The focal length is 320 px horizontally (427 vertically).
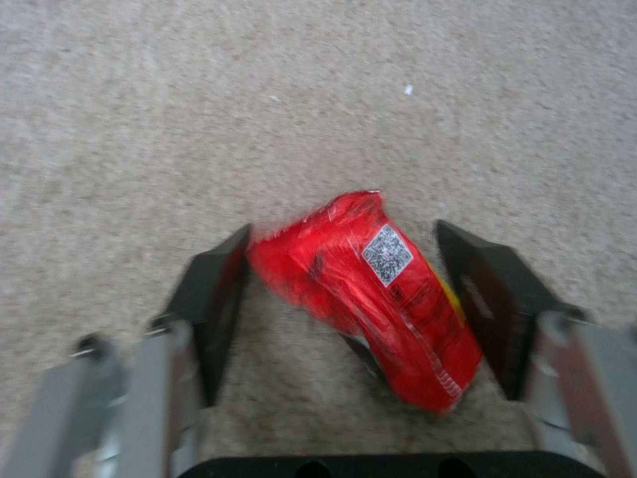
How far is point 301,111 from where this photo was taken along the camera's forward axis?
0.524 feet

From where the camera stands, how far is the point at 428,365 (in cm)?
10.5

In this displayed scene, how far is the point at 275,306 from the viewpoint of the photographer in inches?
5.18

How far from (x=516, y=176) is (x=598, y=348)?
0.334 ft

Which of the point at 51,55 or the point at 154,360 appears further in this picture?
the point at 51,55

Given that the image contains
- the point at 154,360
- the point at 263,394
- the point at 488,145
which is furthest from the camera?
the point at 488,145

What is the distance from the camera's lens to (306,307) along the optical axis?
0.117 m

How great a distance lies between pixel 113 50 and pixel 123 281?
0.330 ft

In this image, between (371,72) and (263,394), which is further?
(371,72)

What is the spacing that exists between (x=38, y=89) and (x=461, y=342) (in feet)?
0.690

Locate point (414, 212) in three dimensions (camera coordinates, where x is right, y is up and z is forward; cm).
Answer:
(4.2, 0.8, 14.4)

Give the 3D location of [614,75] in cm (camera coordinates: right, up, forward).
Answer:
(16.4, 6.8, 17.8)

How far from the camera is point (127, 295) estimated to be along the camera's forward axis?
0.127 metres

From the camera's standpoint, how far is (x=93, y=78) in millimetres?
162

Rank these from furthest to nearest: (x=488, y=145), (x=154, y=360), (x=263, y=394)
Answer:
1. (x=488, y=145)
2. (x=263, y=394)
3. (x=154, y=360)

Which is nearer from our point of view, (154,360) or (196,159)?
(154,360)

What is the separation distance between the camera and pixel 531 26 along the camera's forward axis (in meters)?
0.189

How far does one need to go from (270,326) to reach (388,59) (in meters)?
0.123

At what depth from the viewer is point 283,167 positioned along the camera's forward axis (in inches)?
5.81

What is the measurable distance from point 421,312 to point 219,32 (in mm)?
153

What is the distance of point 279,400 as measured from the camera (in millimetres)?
119

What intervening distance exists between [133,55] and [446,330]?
181 mm

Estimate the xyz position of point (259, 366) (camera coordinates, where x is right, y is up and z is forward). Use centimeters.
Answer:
(-2.3, -3.7, 12.3)
